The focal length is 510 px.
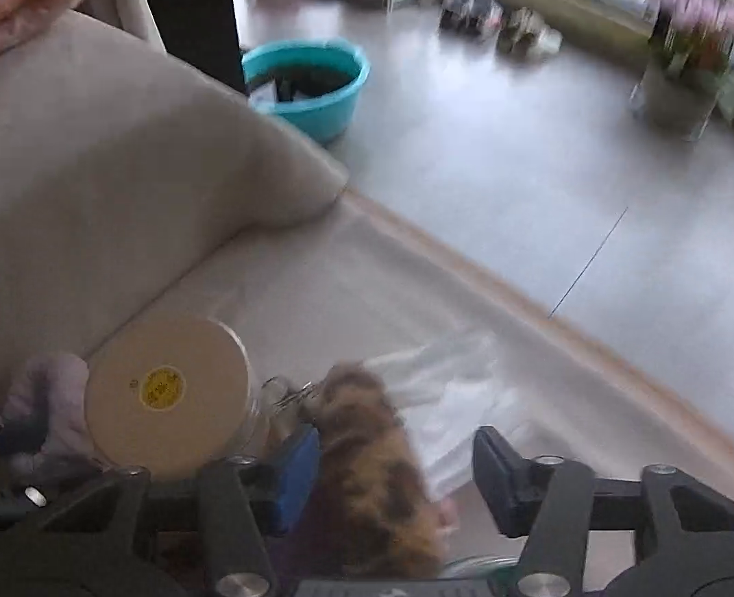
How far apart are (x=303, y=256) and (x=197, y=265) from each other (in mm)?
83

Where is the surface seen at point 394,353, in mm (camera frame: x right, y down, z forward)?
(17, 35, 324)

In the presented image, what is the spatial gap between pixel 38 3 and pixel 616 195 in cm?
134.7

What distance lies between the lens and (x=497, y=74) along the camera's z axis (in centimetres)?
164.2

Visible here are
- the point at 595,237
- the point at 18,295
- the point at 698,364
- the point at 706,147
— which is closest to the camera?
the point at 18,295

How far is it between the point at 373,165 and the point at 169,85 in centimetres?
106.6

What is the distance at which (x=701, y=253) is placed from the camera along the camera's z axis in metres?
1.141

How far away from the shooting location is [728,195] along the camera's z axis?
128.2 centimetres

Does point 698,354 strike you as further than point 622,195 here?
No

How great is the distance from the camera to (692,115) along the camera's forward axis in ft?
4.565

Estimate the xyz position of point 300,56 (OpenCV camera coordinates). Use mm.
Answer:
(-206, -728, 1420)

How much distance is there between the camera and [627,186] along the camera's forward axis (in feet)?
4.227

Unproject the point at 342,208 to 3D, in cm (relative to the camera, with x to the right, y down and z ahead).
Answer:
(-2.0, -7.0, 40.0)

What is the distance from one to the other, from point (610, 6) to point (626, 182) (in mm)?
940

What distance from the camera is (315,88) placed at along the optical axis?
1.455m

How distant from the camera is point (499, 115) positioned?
1.484 metres

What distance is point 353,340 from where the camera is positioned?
0.333 m

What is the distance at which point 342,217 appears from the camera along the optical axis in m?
0.394

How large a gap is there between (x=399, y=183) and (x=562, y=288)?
490 millimetres

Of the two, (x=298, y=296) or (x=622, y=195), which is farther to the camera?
(x=622, y=195)

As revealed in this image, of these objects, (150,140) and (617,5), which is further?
(617,5)

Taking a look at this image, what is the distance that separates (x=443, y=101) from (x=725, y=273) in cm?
98.2

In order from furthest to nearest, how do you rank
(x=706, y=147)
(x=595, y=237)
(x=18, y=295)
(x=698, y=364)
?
(x=706, y=147)
(x=595, y=237)
(x=698, y=364)
(x=18, y=295)
